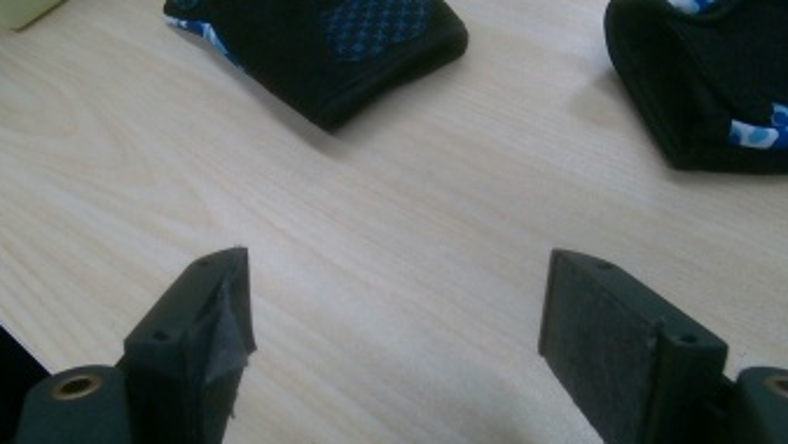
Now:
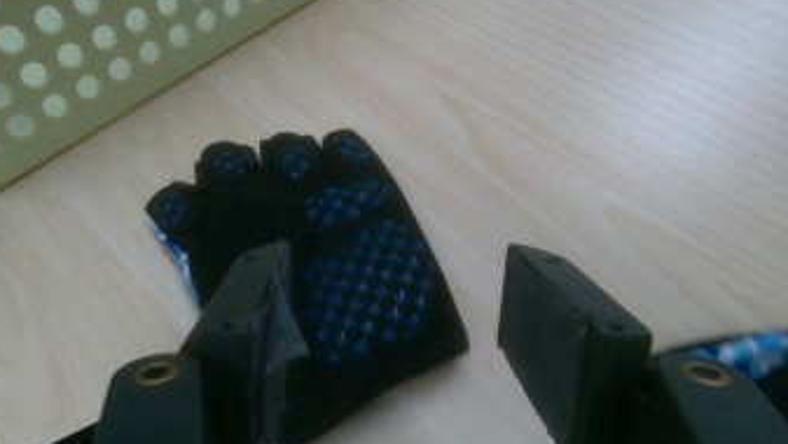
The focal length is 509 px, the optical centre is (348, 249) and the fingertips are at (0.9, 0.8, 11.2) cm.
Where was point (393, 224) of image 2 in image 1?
out of view
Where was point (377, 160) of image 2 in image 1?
out of view
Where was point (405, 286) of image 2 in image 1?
[405, 5]
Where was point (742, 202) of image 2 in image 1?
out of view
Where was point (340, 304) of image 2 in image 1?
[351, 27]
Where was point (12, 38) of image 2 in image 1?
out of view
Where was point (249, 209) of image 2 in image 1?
out of view
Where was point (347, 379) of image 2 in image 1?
[369, 70]
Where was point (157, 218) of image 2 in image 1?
[177, 9]
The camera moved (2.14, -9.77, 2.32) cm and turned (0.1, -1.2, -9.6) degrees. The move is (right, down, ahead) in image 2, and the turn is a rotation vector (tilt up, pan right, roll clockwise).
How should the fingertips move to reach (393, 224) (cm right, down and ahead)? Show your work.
In image 1: out of view, so can't triangulate
Estimated depth ≈ 17.7 cm
Right of the camera = (x - centre x) × depth / focal length = (393 - 348) × 17.7 / 509 = 1.6 cm
Down from the camera = (y - centre y) × depth / focal length = (224 - 249) × 17.7 / 509 = -0.9 cm
Offset = (right, down, depth) - fingertips = (1.6, -0.9, 17.7) - (0.9, 0.8, 11.2) = (0.7, -1.7, 6.5) cm
Between the fingers? no
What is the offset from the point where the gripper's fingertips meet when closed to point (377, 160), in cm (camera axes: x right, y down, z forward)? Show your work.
In image 1: out of view, so can't triangulate
Estimated depth ≈ 19.7 cm
Right of the camera = (x - centre x) × depth / focal length = (377 - 348) × 19.7 / 509 = 1.1 cm
Down from the camera = (y - centre y) × depth / focal length = (160 - 249) × 19.7 / 509 = -3.4 cm
Offset = (right, down, depth) - fingertips = (1.1, -3.4, 19.7) - (0.9, 0.8, 11.2) = (0.2, -4.2, 8.5) cm
Between the fingers? no
